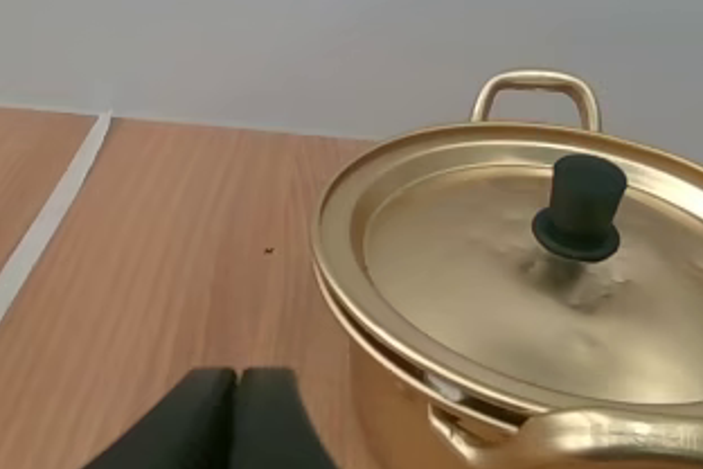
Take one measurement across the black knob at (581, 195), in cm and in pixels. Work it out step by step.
Actual span ≈ 3.2 cm
Edge pixels: (571, 257), (588, 157)
Span in pixels = √((588 − 571)² + (257 − 157)²) = 101 px
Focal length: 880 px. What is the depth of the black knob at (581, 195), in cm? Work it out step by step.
Distance = focal length × actual span ÷ span in pixels = 880 × 3.2 ÷ 101 = 27.9 cm
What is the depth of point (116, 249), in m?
0.392
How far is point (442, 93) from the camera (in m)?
0.479
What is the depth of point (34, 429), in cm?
29.9
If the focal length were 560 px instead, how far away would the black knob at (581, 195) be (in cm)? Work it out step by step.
Distance = focal length × actual span ÷ span in pixels = 560 × 3.2 ÷ 101 = 17.7 cm
